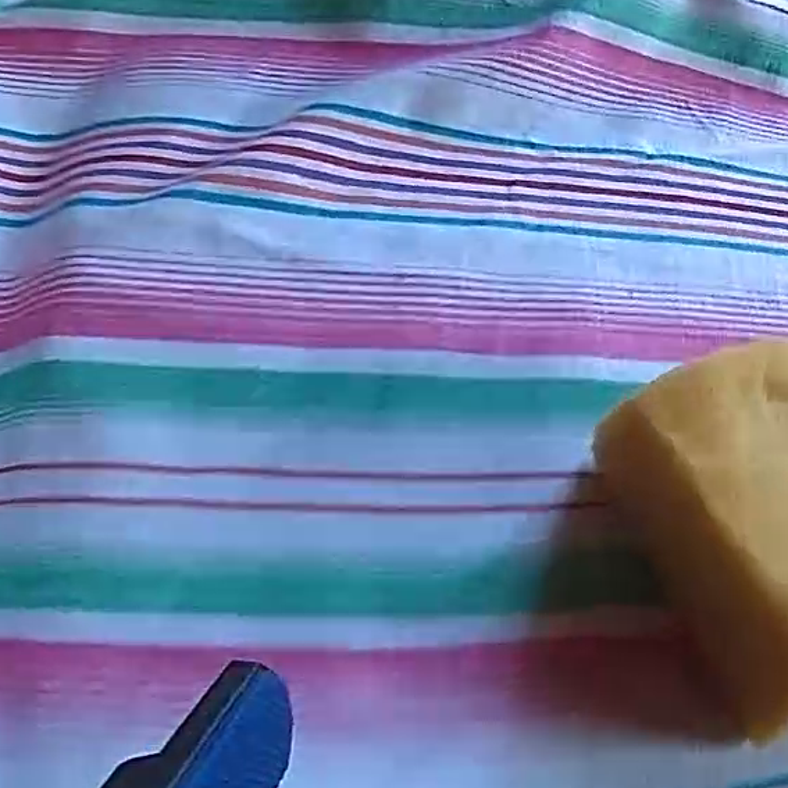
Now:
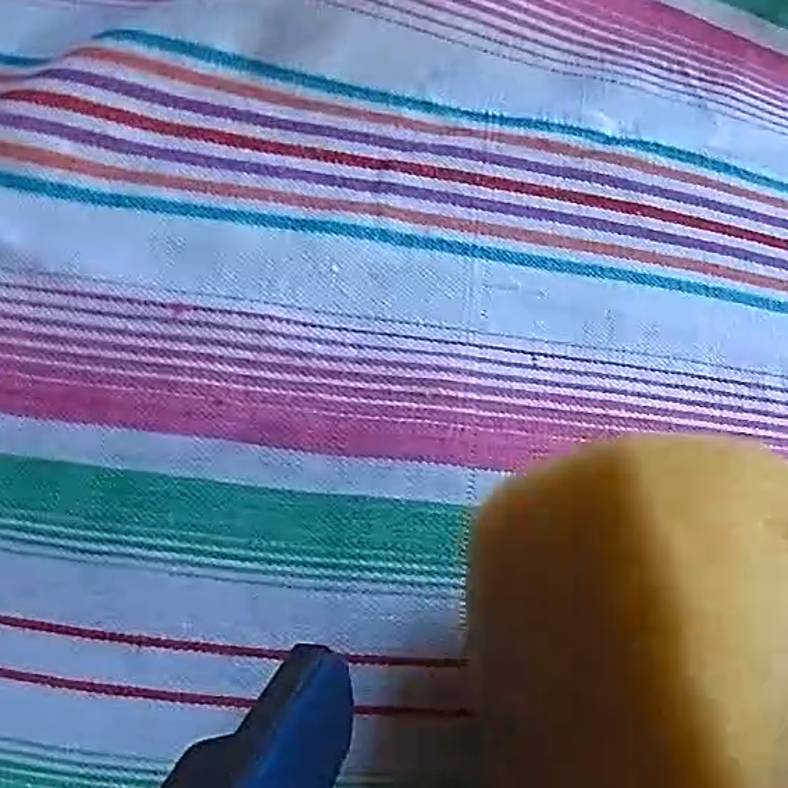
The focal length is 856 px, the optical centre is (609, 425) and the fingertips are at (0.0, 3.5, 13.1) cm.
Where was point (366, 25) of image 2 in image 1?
[483, 93]
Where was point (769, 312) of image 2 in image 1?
[771, 255]
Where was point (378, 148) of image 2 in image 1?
[505, 172]
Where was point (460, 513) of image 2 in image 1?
[603, 385]
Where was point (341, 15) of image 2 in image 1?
[467, 88]
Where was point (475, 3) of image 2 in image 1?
[550, 74]
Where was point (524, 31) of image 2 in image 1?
[583, 90]
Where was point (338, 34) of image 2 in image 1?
[467, 100]
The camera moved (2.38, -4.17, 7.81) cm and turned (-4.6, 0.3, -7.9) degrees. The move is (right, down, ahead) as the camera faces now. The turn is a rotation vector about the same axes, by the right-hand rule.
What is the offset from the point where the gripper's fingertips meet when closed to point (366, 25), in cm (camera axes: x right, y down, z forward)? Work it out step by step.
In image 1: (483, 93)
Lens distortion: too large to triangulate
Depth ≈ 14.7 cm
Right of the camera ≈ -4.7 cm
Down from the camera ≈ -7.7 cm
Offset = (right, down, depth) − fingertips = (-4.7, -7.7, 14.7) − (0.0, 3.5, 13.1) = (-4.7, -11.2, 1.6) cm
Would closing now pinch that exact spot? no
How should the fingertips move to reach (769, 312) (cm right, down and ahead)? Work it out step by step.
In image 1: (771, 255)
Lens distortion: small
Without the rotation = (771, 255) rotated by (4.6, -0.3, 7.9) degrees = (796, 207)
Parallax in y = 207 − 312 = -105 px
Pixels from centre = 207 − 425 = -218 px
Depth = (focal length × move down − pixels from centre × move ahead) / parallax = (856 × (-4.17) − (-218) × 7.81) / (-105) = (-3569.52 − (-1702.58)) / (-105) = -1866.94 / (-105) = 17.8 cm
Right of the camera = (x − centre x) × depth / focal length = (769 − 609) × 17.8 / 856 = 3.3 cm
Down from the camera = (y − centre y) × depth / focal length = (312 − 425) × 17.8 / 856 = -2.3 cm
Offset = (right, down, depth) − fingertips = (3.3, -2.3, 17.8) − (0.0, 3.5, 13.1) = (3.3, -5.8, 4.7) cm
Would closing now pinch that exact spot? no
